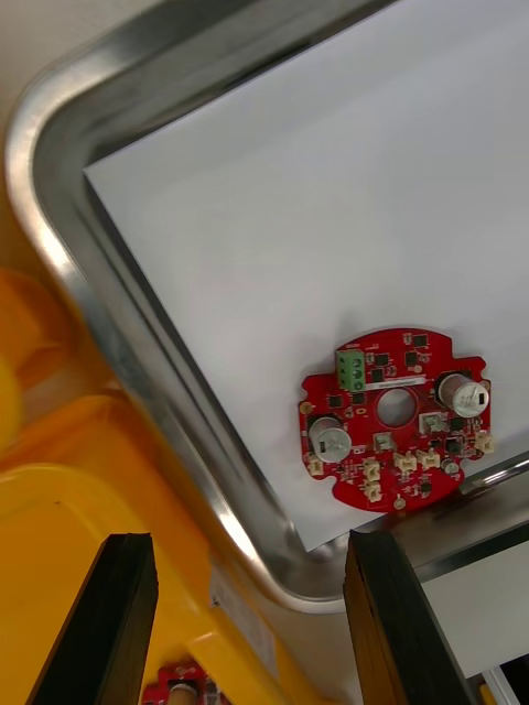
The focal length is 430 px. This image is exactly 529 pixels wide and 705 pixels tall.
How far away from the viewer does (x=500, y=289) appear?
193mm

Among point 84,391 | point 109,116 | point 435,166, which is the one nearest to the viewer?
point 109,116

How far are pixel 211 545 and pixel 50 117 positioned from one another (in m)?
0.199

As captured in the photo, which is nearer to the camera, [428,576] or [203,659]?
[203,659]

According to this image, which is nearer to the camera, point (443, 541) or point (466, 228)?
point (466, 228)

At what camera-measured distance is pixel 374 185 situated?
17.6 cm

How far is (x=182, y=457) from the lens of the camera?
7.17 inches

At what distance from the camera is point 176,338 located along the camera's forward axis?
0.187 meters

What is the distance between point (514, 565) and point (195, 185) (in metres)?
0.270

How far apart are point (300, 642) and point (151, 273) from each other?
231 mm

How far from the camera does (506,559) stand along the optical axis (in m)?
0.246

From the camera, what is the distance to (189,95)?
15.8 centimetres

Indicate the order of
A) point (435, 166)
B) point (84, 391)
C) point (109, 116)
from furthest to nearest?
1. point (84, 391)
2. point (435, 166)
3. point (109, 116)

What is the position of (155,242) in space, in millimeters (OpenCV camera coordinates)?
(-40, -40, 176)

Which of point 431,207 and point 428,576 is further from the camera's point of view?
point 428,576

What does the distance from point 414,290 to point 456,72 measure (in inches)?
3.37

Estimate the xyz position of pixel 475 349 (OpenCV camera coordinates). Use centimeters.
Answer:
(10.3, 0.4, 20.1)

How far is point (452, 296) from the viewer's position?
192mm

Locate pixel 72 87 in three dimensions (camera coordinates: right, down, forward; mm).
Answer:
(-57, -79, 133)

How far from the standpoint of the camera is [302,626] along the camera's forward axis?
25.1cm

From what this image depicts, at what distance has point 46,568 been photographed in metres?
0.226

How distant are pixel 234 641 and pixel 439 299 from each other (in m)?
0.165
